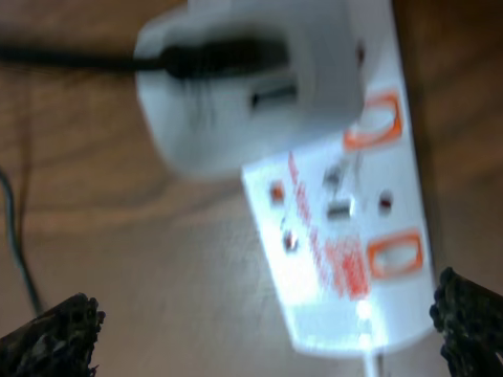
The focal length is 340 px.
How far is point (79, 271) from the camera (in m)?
0.23
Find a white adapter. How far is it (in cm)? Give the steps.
Pixel: (225, 122)
Edge pixels: (140, 100), (358, 71)
Size in pixels = √((358 − 140)² + (100 − 71)²) = 220 px
Real size ≈ 6.4 cm
Depth = focal length × real size ÷ size in pixels = 340 × 6.4 ÷ 220 = 9.9 cm
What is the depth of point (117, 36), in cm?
16.0
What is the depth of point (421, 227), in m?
0.13
